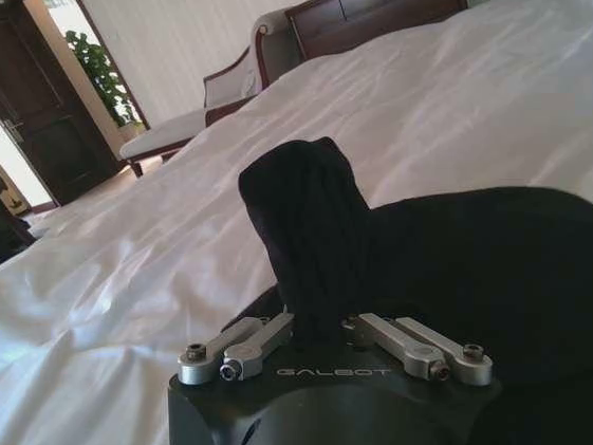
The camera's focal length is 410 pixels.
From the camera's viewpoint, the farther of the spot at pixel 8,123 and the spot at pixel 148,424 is the spot at pixel 8,123.
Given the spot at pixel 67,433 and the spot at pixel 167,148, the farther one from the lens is the spot at pixel 167,148.
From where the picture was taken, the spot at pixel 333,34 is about 2.88 meters away.
